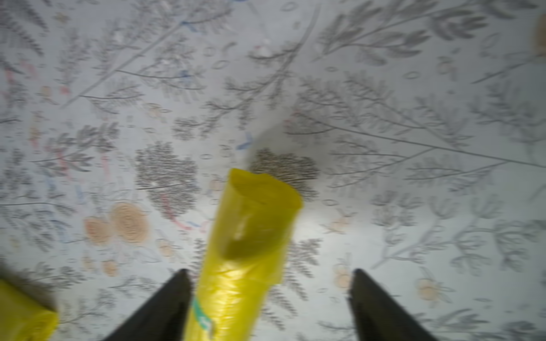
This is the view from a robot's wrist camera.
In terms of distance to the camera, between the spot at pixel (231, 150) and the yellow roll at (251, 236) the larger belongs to the spot at pixel (231, 150).
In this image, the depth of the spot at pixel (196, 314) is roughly 13 centimeters.
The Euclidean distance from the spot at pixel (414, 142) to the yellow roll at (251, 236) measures 11 centimeters.
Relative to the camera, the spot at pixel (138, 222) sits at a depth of 17 centimeters.
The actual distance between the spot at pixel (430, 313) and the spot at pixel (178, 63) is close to 25 centimeters.
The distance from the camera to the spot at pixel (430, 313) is 14 centimeters.
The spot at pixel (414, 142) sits 12 centimeters from the camera.
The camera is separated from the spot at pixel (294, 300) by 16 centimeters.
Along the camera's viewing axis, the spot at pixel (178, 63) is 14 centimeters out.
